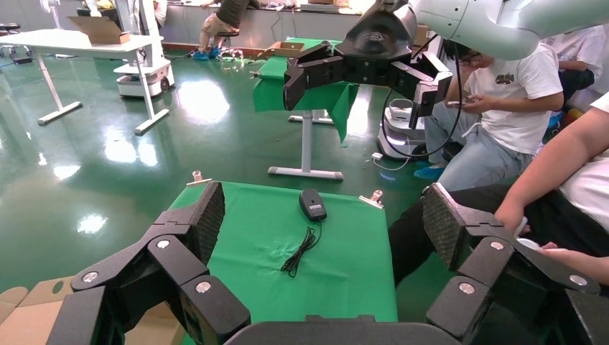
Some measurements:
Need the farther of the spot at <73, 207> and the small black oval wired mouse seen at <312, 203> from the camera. the spot at <73, 207>
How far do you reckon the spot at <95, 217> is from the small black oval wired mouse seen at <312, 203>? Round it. about 1.8 m
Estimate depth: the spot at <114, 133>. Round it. about 2.9 m
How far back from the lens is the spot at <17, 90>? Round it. about 3.6 m
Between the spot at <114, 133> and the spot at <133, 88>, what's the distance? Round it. about 0.9 m
